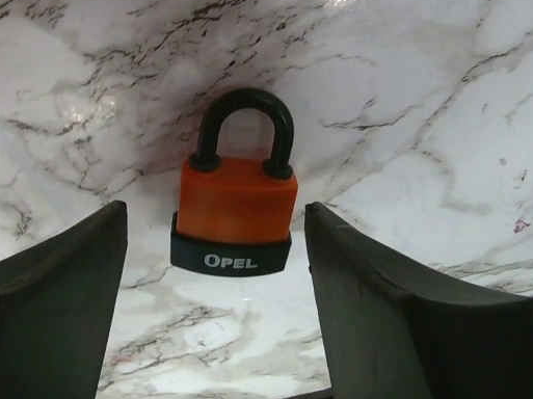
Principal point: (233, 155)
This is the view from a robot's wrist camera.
**Question:** Tell me where the orange padlock is, measured from the fingertips: x, y, z in centimeters, camera axes x right, y down, z forward.
**Answer:** 0.6, 0.4, -0.7

**Question:** Compute the offset of the black shackle from the fingertips (where they meet when closed) in the camera frame, x right, y down, z forward, in centimeters.
**Answer:** -0.4, -1.7, -0.5

